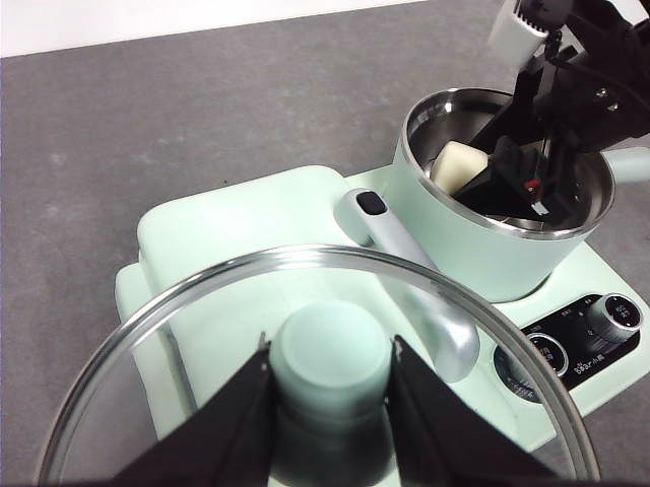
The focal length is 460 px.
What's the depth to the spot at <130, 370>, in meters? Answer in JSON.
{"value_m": 0.294}
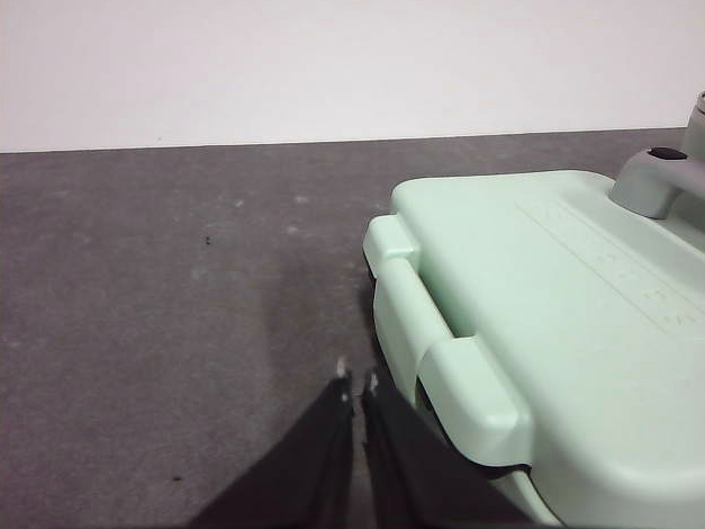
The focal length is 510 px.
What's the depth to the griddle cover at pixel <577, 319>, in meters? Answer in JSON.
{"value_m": 0.215}
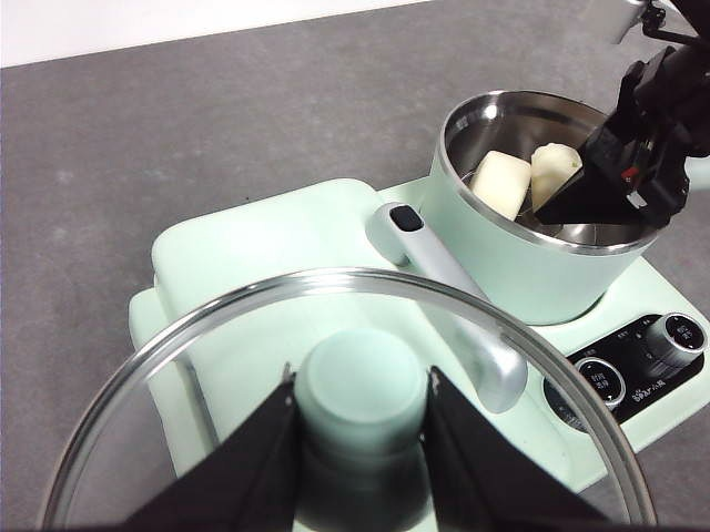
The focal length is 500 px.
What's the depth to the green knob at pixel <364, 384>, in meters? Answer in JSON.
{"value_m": 0.100}
